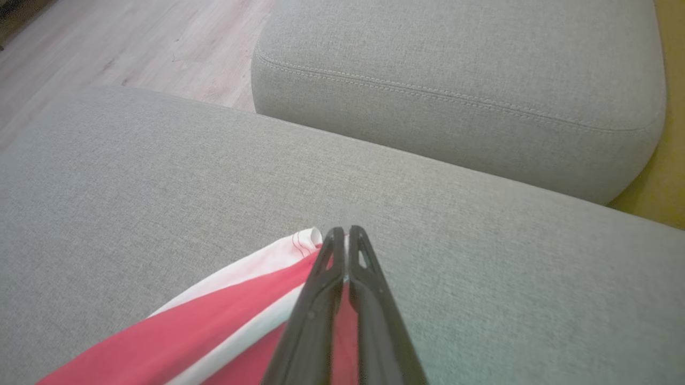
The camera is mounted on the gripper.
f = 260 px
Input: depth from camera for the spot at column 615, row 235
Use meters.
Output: 0.184 m
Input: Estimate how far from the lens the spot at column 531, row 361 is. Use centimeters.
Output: 15.1 cm
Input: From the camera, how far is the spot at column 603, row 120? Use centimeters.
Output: 27.2 cm
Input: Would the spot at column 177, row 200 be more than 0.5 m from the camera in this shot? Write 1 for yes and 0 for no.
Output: 0
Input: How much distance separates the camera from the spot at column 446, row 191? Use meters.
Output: 0.213 m
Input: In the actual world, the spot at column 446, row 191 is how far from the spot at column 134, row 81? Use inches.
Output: 48.8 in
